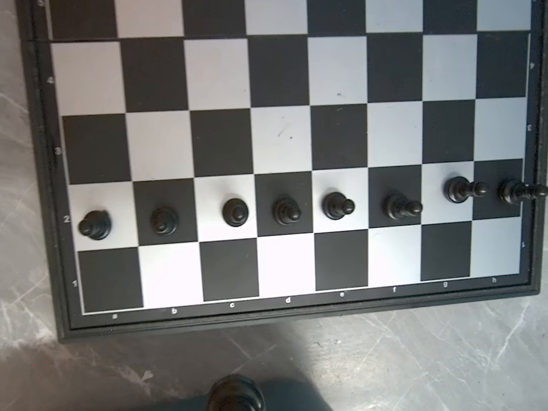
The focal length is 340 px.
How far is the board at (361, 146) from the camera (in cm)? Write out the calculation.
Actual size ≈ 31.3 cm
Edge pixels: (35, 146), (545, 146)
Size in pixels = 545 − 35 = 510 px
Depth = focal length × actual size ÷ size in pixels = 340 × 31.3 ÷ 510 = 20.9 cm
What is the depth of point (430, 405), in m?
0.26
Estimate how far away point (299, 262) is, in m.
0.21
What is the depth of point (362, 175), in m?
0.21
